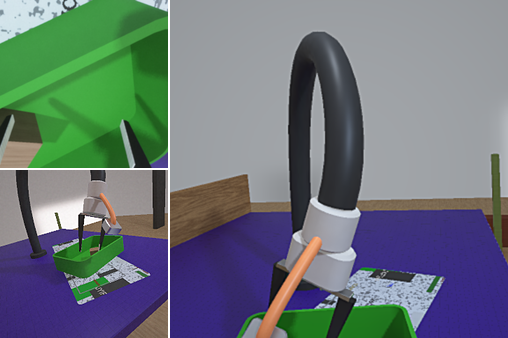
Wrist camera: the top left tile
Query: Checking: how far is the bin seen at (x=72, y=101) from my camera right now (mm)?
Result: 181 mm, roughly.
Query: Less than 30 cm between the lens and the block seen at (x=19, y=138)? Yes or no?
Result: Yes
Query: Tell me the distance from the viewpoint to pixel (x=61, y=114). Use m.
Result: Depth: 0.19 m.
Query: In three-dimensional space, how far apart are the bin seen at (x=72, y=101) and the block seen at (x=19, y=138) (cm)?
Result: The distance is about 7 cm.
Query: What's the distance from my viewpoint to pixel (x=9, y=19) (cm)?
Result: About 12 cm.
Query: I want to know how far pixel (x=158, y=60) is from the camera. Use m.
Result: Pixel (x=158, y=60) sits about 0.14 m away.
